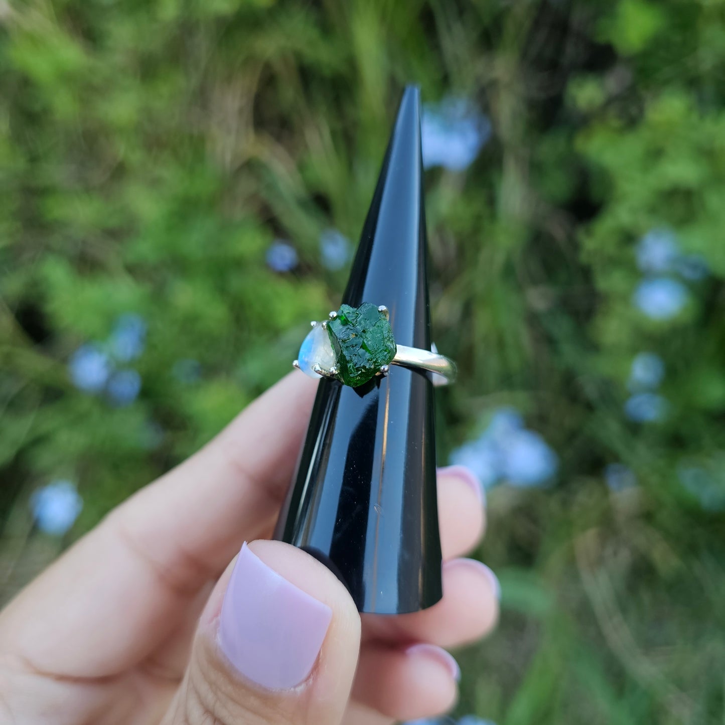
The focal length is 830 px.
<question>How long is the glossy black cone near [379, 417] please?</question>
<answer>72 mm</answer>
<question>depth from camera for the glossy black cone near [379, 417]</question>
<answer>114 mm</answer>
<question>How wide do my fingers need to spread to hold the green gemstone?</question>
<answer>9 mm</answer>
